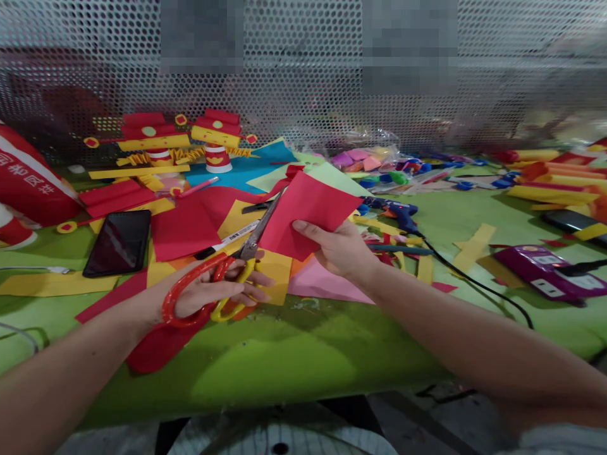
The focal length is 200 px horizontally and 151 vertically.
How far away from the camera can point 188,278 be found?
0.14 m

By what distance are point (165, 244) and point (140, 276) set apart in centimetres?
7.4

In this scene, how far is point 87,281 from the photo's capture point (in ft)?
0.66

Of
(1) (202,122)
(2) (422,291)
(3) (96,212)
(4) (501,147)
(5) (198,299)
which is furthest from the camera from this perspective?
(4) (501,147)

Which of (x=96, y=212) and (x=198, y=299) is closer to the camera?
(x=198, y=299)

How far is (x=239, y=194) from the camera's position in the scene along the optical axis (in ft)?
1.34

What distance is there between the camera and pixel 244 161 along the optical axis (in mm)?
526

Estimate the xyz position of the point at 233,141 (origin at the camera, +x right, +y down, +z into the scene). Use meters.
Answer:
(-0.157, -0.257, 0.428)

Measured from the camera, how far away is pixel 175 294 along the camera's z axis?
0.14m

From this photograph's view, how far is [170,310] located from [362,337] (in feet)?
0.70

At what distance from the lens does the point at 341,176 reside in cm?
47.8

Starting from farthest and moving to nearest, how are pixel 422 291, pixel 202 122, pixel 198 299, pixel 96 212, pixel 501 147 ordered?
pixel 501 147 > pixel 202 122 > pixel 96 212 > pixel 422 291 > pixel 198 299

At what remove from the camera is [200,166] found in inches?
19.28

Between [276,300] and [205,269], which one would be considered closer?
[205,269]

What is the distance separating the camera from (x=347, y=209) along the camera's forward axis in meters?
0.25

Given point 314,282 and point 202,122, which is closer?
point 314,282

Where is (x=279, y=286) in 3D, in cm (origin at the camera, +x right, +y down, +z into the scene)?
(-3.2, 10.1, 25.5)

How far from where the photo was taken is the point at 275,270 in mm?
282

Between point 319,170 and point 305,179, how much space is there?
10.35 inches

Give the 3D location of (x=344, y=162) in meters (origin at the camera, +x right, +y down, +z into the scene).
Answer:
(0.101, -0.233, 0.590)

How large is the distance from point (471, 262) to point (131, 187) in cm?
62.4

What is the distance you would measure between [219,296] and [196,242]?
0.16 metres

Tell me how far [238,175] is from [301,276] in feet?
1.18
